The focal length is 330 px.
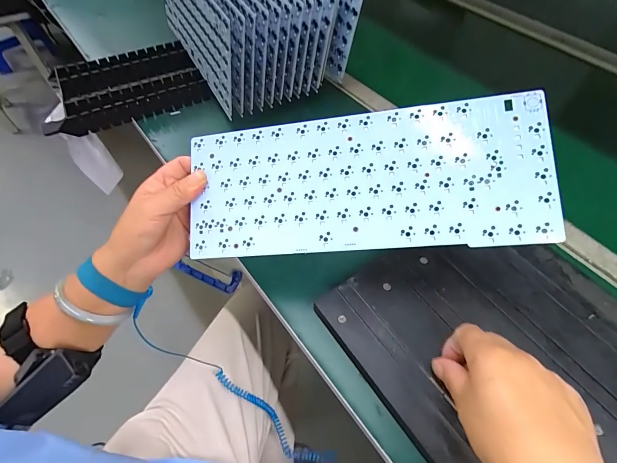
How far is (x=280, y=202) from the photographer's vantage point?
30.3cm

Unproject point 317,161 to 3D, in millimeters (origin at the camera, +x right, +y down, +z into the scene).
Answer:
(8, -63, 301)

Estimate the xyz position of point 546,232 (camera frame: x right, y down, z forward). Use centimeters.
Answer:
(18.3, 0.1, 25.5)

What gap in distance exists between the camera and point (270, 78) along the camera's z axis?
46.7cm

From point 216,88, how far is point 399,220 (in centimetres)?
35.6

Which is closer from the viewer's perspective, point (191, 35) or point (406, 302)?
point (406, 302)

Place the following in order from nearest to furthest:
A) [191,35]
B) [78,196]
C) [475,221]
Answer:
[475,221] → [191,35] → [78,196]

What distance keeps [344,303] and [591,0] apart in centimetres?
174.5

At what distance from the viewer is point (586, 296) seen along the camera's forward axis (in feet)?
1.091

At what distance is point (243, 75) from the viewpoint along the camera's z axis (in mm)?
423

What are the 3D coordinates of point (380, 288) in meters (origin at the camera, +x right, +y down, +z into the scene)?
(0.072, 0.058, 0.335)

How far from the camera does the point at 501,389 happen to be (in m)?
0.199

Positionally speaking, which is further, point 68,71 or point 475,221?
point 68,71

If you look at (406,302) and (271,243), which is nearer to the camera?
(271,243)

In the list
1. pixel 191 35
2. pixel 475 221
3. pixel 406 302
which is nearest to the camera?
pixel 475 221

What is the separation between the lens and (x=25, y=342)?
11.64 inches

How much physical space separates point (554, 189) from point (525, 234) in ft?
0.138

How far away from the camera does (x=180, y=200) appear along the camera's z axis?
310mm

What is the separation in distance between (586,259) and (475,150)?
22.5cm

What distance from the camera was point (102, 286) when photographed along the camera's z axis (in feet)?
1.020

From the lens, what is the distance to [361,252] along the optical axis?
0.286 m

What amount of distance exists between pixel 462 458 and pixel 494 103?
0.931 feet

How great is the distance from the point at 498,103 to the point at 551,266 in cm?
19.2
